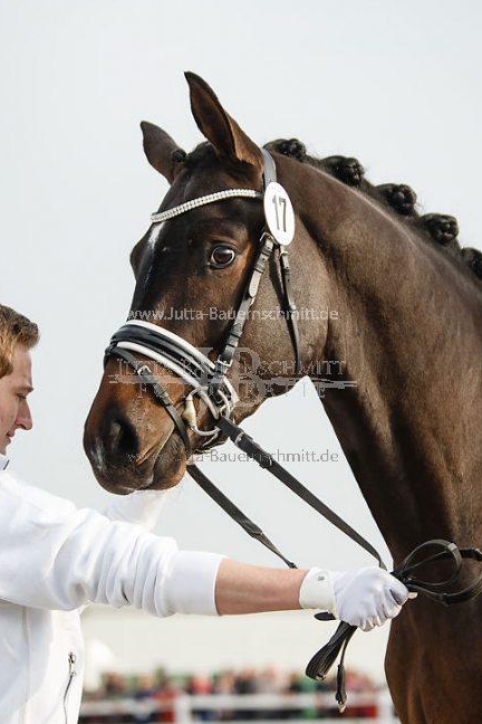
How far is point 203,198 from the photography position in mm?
6422

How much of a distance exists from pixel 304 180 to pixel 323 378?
2.15 ft

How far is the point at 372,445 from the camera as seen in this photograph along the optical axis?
6565mm

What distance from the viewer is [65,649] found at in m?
4.92

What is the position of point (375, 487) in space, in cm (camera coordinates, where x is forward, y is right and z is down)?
(664, 43, 40)

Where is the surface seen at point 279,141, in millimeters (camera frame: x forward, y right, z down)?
(7173, 133, -759)

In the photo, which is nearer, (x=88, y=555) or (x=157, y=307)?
(x=88, y=555)

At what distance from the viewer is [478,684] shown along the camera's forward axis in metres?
6.08

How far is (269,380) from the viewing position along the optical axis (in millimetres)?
6504

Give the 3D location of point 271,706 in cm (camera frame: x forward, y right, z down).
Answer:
(3882, 57, 645)

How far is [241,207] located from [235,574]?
2.36m

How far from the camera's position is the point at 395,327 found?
6.62 metres

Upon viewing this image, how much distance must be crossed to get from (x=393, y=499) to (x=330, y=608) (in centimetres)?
232

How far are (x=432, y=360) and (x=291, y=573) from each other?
237cm

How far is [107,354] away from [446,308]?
123 centimetres

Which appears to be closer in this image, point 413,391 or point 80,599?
point 80,599

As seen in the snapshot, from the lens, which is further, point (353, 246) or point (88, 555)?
point (353, 246)

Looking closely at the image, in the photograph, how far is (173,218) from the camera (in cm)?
644

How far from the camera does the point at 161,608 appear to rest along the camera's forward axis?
4293mm

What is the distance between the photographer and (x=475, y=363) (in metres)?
6.71

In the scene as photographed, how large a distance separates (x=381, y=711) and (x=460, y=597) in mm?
32058
